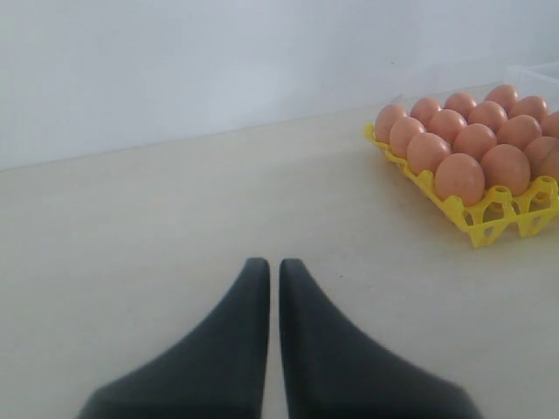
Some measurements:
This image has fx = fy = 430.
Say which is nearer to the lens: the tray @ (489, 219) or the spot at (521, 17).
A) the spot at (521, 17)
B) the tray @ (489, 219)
B) the tray @ (489, 219)
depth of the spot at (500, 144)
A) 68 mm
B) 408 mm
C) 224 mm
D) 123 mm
B) 408 mm
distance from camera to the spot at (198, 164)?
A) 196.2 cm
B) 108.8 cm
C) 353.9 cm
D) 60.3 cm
D) 60.3 cm
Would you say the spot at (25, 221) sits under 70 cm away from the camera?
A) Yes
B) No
A) Yes
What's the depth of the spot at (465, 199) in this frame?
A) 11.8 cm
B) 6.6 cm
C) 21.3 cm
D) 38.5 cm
D) 38.5 cm
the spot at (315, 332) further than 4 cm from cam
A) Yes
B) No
A) Yes
